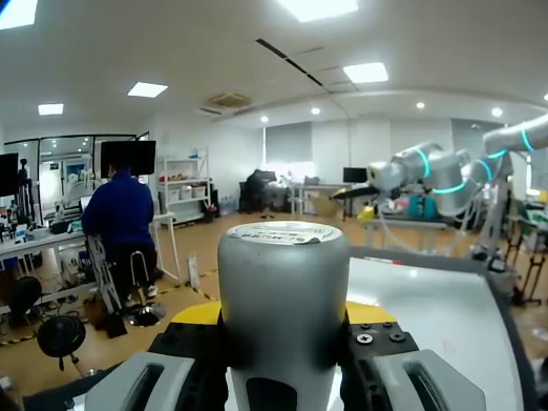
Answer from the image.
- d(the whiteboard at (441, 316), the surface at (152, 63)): 11.4 feet
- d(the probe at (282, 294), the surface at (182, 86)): 13.2 feet
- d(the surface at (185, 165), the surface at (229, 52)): 9.9 feet
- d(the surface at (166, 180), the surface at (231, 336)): 15.1 feet
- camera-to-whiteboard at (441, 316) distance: 1.1 feet
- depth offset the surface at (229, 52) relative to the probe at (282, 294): 7.2 feet
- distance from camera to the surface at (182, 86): 10.3 feet
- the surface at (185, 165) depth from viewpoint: 15.5 feet
